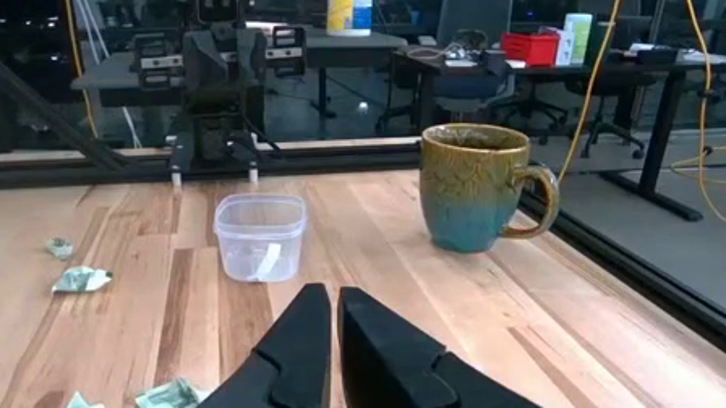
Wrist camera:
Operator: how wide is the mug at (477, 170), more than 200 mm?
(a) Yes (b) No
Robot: b
